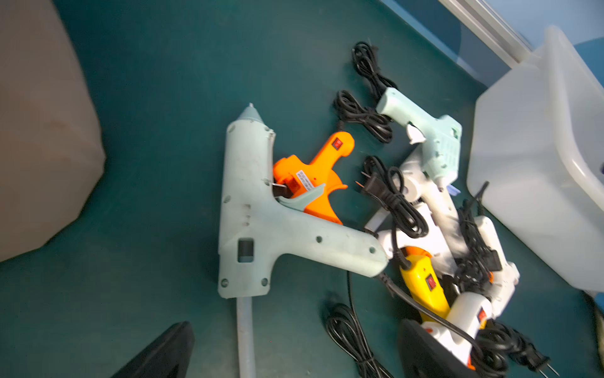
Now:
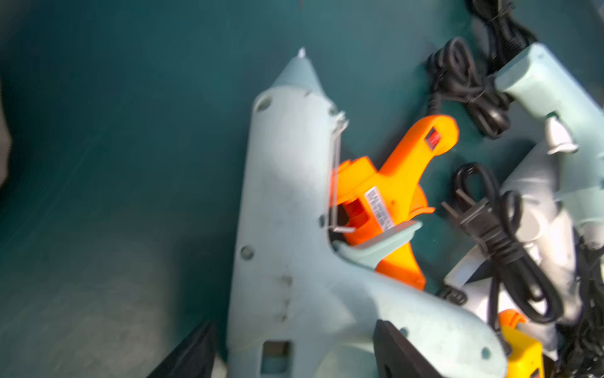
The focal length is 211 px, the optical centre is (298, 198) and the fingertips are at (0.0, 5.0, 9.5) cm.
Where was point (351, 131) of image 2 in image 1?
[289, 145]
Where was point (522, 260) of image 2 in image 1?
[401, 203]
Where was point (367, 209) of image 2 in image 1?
[299, 182]
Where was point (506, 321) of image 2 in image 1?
[412, 254]
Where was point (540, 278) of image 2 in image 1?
[413, 212]
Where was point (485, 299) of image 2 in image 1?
[388, 234]
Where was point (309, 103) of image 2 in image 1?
[253, 125]
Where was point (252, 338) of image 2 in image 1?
[231, 236]
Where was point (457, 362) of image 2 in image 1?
[354, 254]
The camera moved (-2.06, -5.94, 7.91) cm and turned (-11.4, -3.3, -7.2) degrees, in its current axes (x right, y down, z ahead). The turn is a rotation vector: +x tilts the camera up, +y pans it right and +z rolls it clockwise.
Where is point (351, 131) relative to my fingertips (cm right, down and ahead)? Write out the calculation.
Same point in image 1: (289, 145)
Lens distortion: small
With the camera's turn undone = (289, 145) rotated by (11.4, 3.3, 7.2) degrees = (311, 97)
Parallax in x = 311 − 351 = -40 px
Pixels from centre = 311 − 298 = 13 px
Depth = (focal length × move right − pixels from centre × move ahead) ÷ parallax = (211 × (-2.06) − 13 × 7.91) ÷ (-40) = (-434.66 − 102.83) ÷ (-40) = -537.49 ÷ (-40) = 13.4 cm
Right of the camera ≈ 3.3 cm
Down from the camera ≈ -4.0 cm
From the fingertips = (right, down, depth) − fingertips = (3.3, -4.0, 13.4) − (0.0, 5.0, 9.5) = (3.3, -9.0, 3.9) cm
Is that point where the fingertips would close? no
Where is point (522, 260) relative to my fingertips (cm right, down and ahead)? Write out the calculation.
Same point in image 1: (401, 203)
Lens distortion: small
With the camera's turn undone = (401, 203) rotated by (11.4, 3.3, 7.2) degrees = (419, 175)
Parallax in x = 419 − 522 = -103 px
Pixels from centre = 419 − 298 = 121 px
Depth = (focal length × move right − pixels from centre × move ahead) ÷ parallax = (211 × (-2.06) − 121 × 7.91) ÷ (-103) = (-434.66 − 957.11) ÷ (-103) = -1391.77 ÷ (-103) = 13.5 cm
Right of the camera ≈ 14.4 cm
Down from the camera ≈ 3.6 cm
From the fingertips = (right, down, depth) − fingertips = (14.4, 3.6, 13.5) − (0.0, 5.0, 9.5) = (14.4, -1.4, 4.0) cm
Is that point where the fingertips would close? no
